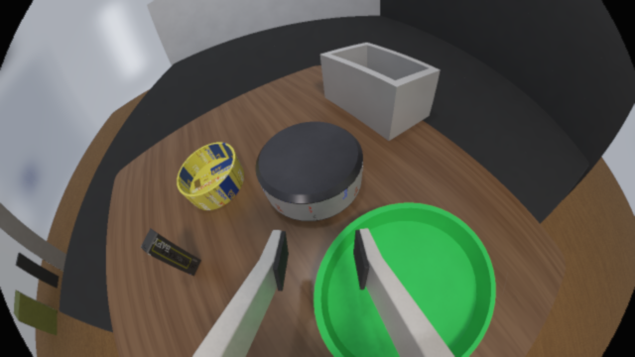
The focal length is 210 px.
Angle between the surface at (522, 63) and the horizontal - 90 deg
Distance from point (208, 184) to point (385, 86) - 192 millimeters
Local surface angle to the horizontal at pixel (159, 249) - 90 deg
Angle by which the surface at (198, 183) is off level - 0 deg
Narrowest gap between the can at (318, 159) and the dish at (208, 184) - 25 millimeters
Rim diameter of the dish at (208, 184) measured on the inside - 62 millimeters
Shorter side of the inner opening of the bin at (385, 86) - 61 millimeters
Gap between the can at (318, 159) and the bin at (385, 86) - 46 millimeters
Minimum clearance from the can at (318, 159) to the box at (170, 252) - 78 millimeters
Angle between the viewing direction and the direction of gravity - 38 deg
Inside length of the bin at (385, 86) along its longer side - 97 millimeters
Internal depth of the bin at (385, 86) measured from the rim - 54 millimeters
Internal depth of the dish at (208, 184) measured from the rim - 21 millimeters
